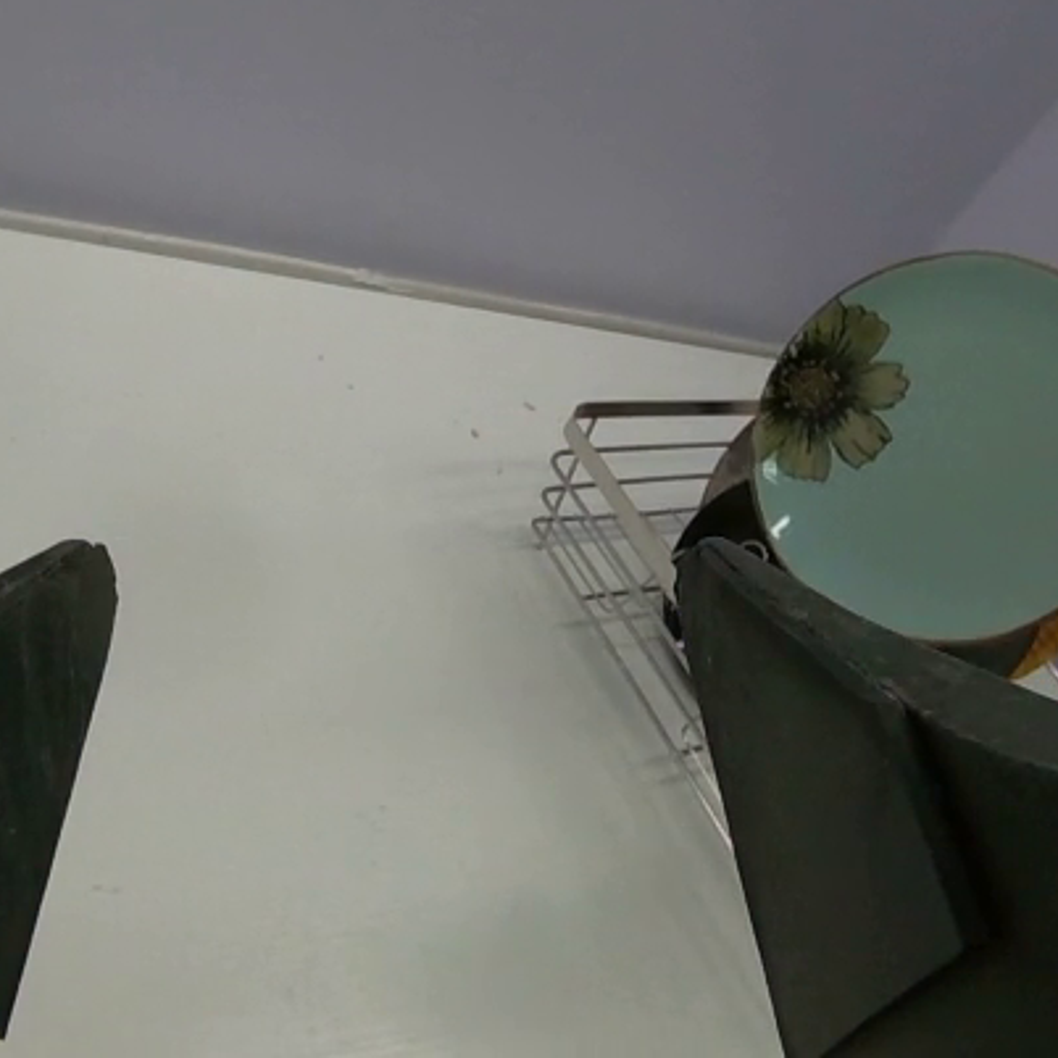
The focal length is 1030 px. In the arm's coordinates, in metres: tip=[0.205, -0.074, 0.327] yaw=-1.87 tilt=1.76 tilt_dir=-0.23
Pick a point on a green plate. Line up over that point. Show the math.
Green plate: pixel (956, 440)
Spot straight below the gripper: below the picture
Error right in the picture ≈ 0.320 m
Error up in the picture ≈ 0.277 m
Picture right, in the arm's axes = (cos(yaw), sin(yaw)) = (cos(-1.87), sin(-1.87)) = (-0.295, -0.956)
Picture up, in the arm's axes = (-sin(yaw), cos(yaw)) = (0.956, -0.295)
Move = error right * picture right + error up * picture up = 0.320 * (-0.295, -0.956) + 0.277 * (0.956, -0.295) = (0.170, -0.388) m
Goal = tip + move = (0.205, -0.074) + (0.170, -0.388) = (0.375, -0.462) m
Length of the move = sqrt(0.170^2 + (-0.388)^2) = 0.424 m
Lined up already (within 0.02 m)? 0.424 >= 0.02, so no
